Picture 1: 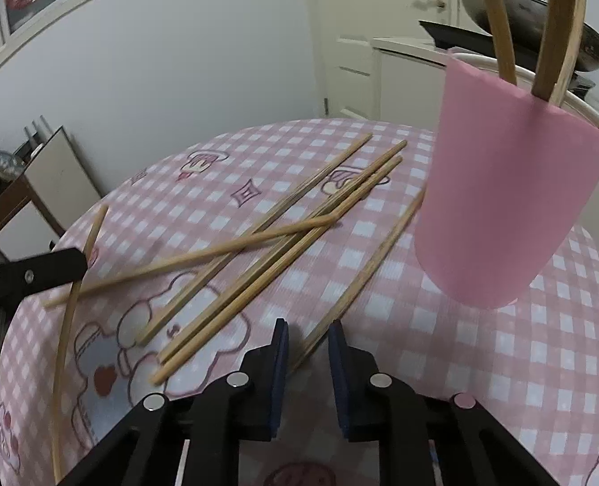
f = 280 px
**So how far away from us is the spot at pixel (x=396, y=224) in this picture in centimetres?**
Around 16.6 cm.

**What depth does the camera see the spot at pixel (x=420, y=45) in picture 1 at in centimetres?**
That's 34.0 cm.

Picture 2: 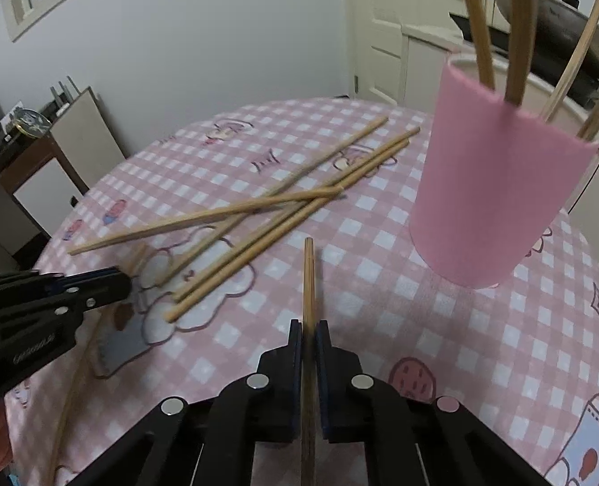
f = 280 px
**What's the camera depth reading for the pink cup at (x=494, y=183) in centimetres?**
It's about 8.6 cm away.

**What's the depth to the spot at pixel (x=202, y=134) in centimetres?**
About 27.9 cm from the camera.

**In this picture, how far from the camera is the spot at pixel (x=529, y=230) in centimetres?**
Somewhere near 9.4 cm.

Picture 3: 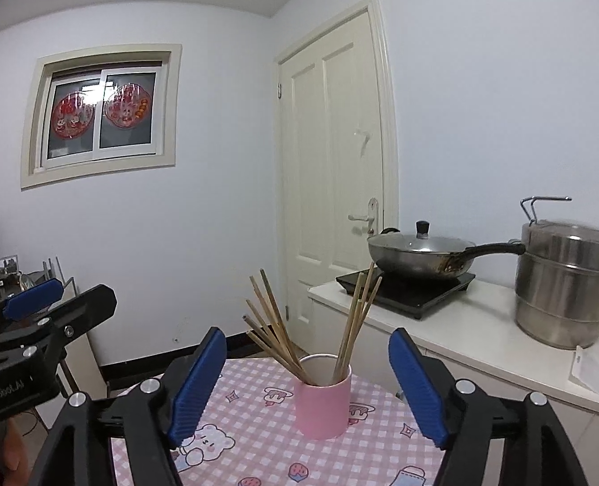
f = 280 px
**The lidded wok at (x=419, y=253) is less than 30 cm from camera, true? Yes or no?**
No.

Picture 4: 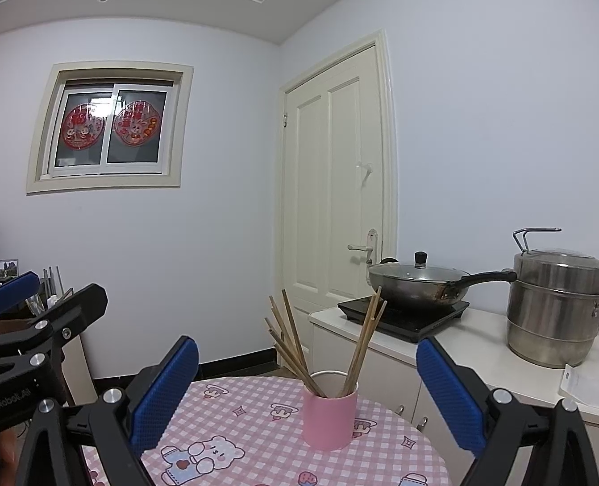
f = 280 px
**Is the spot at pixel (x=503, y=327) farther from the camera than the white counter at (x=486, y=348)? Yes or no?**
Yes.

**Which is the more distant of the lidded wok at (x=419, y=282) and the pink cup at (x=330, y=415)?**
The lidded wok is further away.

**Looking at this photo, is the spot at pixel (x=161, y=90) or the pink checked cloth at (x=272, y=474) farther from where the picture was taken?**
The farther one is the spot at pixel (x=161, y=90).

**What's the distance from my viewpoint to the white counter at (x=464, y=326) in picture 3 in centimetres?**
Close to 50.2 cm.

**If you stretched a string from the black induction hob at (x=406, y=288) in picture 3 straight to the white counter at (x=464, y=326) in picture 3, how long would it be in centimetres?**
The distance is about 18.4 cm.

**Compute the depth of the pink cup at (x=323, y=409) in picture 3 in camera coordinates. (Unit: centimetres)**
About 31.2 cm.

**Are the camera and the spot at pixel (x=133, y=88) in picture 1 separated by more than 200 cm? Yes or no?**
No.

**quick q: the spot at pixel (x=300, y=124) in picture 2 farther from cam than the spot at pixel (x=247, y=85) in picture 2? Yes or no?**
No.

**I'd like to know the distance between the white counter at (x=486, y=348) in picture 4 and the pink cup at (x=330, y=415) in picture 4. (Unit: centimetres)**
Somewhere around 44.2 cm.

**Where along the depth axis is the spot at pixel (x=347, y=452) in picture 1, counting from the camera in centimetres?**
About 8.8 cm.

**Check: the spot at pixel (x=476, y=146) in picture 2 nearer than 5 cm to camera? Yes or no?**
No.

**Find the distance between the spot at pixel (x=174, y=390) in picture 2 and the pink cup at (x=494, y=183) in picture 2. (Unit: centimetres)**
Roughly 18.1 cm in a straight line.

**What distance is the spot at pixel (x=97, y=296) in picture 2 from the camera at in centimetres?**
That's 12.8 cm.

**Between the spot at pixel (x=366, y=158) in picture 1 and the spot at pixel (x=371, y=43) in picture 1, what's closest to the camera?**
The spot at pixel (x=366, y=158) in picture 1 is the nearer one.

